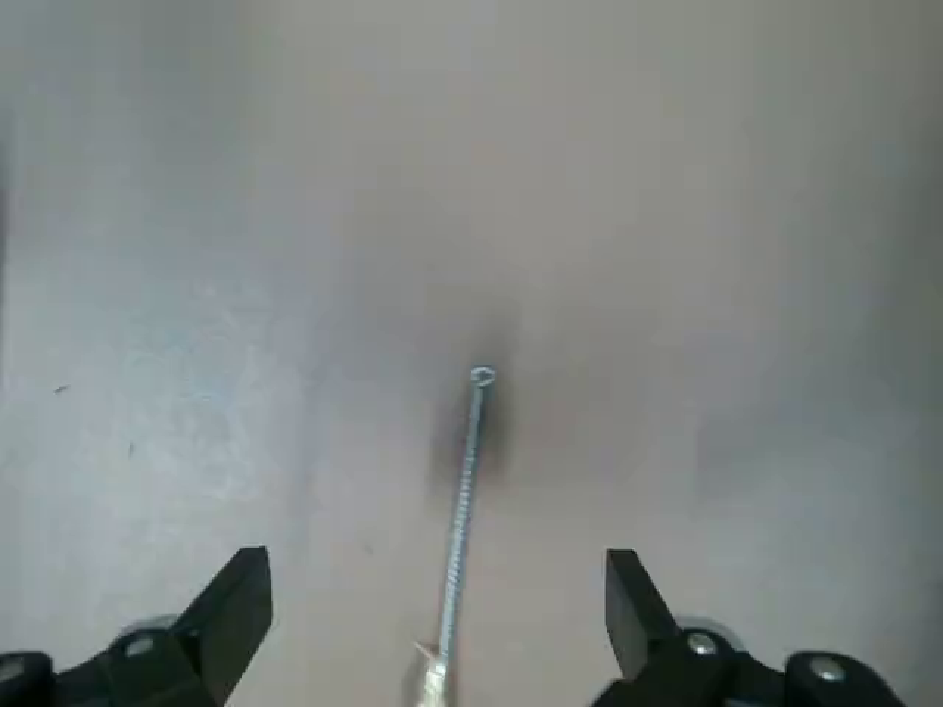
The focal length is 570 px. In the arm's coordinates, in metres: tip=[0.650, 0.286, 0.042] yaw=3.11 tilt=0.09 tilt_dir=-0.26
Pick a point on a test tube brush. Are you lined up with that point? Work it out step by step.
Test tube brush: pixel (460, 503)
Going straight down, the gripper lands at: (458, 506)
Offset right in the picture ≈ 0.001 m
Offset up in the picture ≈ 0.001 m
Picture right, in the arm's axes = (cos(yaw), sin(yaw)) = (cos(3.11), sin(3.11)) = (-1.000, 0.032)
Picture up, in the arm's axes = (-sin(yaw), cos(yaw)) = (-0.032, -1.000)
Move = offset right * picture right + offset up * picture up = 0.001 * (-1.000, 0.032) + 0.001 * (-0.032, -1.000) = (-0.001, -0.001) m
Target = tip + move = (0.650, 0.286) + (-0.001, -0.001) = (0.649, 0.285) m
Length of the move = sqrt((-0.001)^2 + (-0.001)^2) = 0.001 m
Lined up (within 0.02 m)? 0.001 < 0.02, so yes
